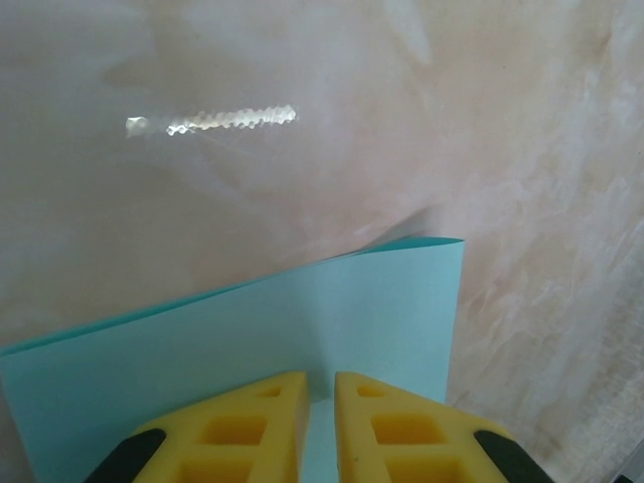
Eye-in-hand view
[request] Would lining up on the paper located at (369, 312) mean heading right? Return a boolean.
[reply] True
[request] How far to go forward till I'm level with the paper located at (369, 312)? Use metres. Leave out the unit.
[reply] 0.010
